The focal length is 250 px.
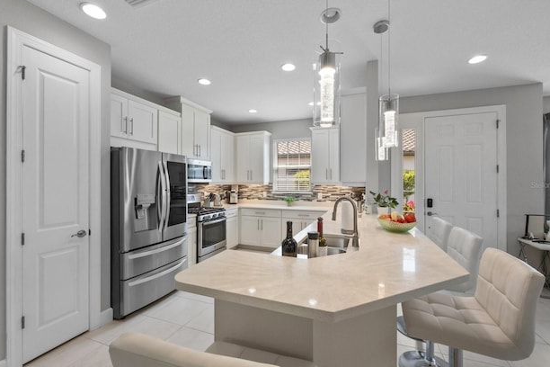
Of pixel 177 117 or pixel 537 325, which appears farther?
pixel 177 117

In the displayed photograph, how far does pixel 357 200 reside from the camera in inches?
183

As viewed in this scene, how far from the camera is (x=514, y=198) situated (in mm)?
3339

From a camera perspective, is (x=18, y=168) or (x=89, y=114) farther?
(x=89, y=114)

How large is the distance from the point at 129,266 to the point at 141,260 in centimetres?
13

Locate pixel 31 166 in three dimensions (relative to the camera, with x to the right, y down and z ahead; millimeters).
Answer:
(-1805, -122, 1846)

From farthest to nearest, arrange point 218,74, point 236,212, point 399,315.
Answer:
point 236,212 > point 218,74 > point 399,315

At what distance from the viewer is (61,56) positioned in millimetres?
2021

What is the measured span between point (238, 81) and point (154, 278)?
102 inches

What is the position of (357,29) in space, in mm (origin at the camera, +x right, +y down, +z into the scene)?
(706, -1319, 2106)

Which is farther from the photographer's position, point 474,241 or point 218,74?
point 218,74

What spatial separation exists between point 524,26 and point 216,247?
4462 mm

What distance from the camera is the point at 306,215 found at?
14.8 ft

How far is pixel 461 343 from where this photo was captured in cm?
117

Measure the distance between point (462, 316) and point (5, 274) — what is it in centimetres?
292

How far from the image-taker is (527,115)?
3.28m

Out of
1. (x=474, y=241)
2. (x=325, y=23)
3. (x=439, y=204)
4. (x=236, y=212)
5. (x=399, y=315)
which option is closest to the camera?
(x=474, y=241)

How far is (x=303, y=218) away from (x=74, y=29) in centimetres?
384

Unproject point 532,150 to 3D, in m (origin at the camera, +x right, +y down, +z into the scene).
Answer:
(3.47, -0.44, 3.27)

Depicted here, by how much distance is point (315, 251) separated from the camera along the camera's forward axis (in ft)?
5.03

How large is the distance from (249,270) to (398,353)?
1667mm

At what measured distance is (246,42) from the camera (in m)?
2.34

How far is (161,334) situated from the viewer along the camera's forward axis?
7.33 ft
